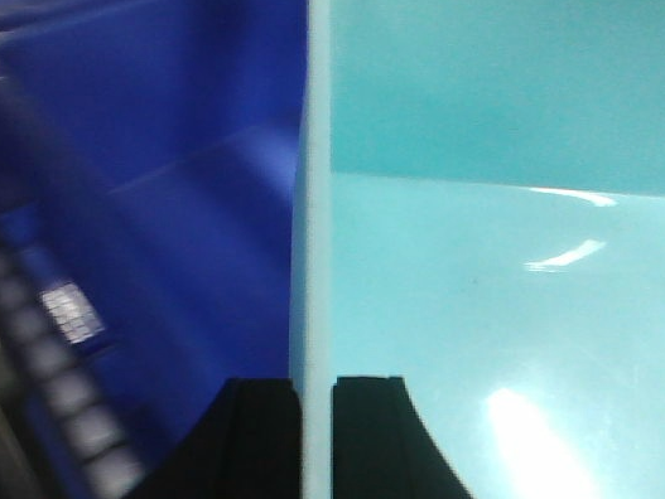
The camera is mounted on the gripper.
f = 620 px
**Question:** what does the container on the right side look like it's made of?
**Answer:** Smooth, shiny plastic

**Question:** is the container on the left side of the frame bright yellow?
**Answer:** No, it's dark blue.

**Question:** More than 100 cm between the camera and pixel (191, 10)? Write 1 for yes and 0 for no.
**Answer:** 0

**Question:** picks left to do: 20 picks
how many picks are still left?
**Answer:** 20 picks

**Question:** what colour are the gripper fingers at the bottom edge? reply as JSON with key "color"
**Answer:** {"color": "black"}

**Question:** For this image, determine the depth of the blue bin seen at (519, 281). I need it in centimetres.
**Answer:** approx. 23.7 cm

